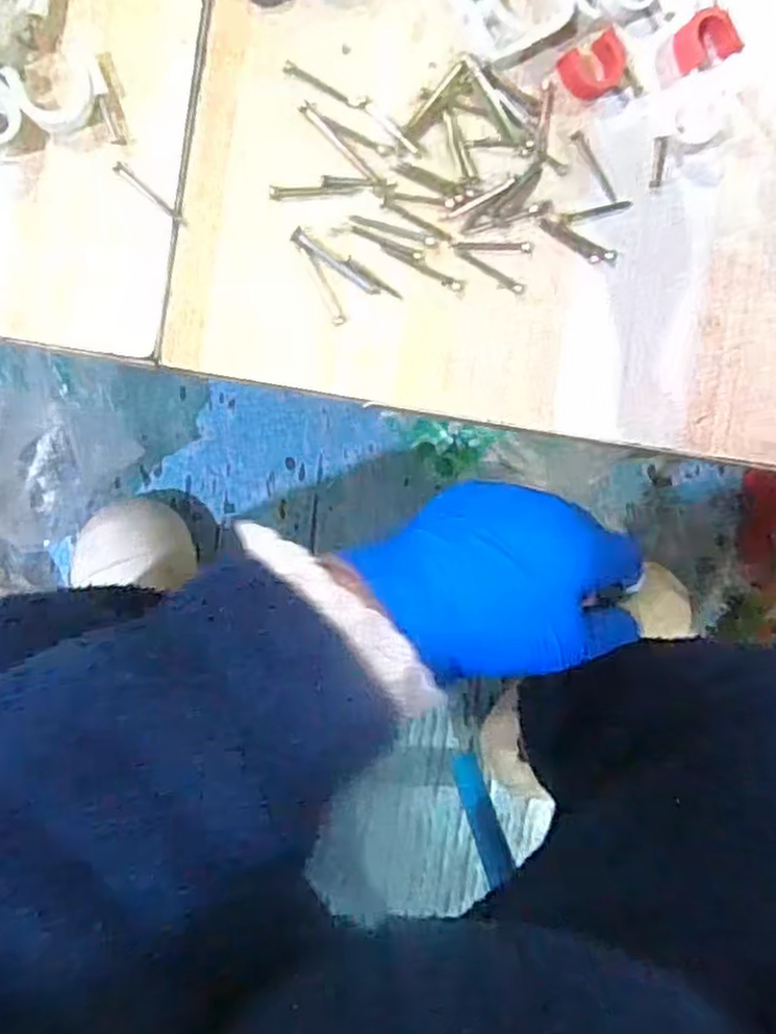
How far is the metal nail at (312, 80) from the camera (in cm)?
28.1
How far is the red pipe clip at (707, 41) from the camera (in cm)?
30.4
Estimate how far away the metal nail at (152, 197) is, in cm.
27.2
